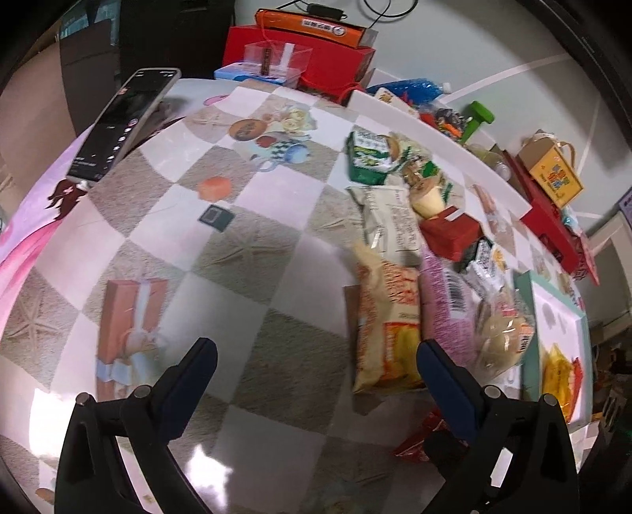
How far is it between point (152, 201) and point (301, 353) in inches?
6.51

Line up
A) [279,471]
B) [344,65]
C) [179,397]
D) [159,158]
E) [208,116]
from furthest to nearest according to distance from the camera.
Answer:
1. [344,65]
2. [208,116]
3. [159,158]
4. [279,471]
5. [179,397]

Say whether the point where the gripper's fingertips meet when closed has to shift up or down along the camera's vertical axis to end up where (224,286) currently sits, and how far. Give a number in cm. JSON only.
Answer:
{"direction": "up", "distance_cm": 2.5}

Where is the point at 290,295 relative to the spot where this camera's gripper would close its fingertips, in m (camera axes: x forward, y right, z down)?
(0.030, -0.016, -0.019)

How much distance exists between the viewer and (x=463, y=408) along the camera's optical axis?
62 millimetres

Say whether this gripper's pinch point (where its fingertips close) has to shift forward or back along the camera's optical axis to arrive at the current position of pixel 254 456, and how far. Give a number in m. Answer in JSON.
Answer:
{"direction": "back", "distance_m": 0.022}

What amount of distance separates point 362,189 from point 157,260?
183 mm

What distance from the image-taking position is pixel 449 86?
0.38 m

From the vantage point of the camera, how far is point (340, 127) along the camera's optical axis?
0.870 feet

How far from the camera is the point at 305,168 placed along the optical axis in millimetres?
222

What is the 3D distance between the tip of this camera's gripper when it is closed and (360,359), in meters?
0.03

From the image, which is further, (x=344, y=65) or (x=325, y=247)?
(x=344, y=65)

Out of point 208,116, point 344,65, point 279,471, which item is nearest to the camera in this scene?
point 279,471

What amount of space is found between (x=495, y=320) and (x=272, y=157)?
249 mm

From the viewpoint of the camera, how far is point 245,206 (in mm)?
183

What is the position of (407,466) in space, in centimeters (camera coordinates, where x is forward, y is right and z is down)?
(12.3, 6.6, 13.9)

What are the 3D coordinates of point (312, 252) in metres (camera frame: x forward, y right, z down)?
(0.180, -0.002, -0.014)

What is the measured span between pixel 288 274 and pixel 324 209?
71 mm

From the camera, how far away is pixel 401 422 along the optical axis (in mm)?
138

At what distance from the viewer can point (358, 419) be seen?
0.439 feet

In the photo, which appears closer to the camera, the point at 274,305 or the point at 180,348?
the point at 180,348

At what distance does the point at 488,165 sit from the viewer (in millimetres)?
400

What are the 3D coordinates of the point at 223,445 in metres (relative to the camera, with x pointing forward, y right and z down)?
(0.107, -0.053, 0.100)

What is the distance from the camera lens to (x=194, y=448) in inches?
3.97

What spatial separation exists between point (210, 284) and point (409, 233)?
16.3 cm

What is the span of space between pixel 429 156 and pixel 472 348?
0.893 ft

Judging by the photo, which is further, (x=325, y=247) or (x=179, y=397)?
(x=325, y=247)
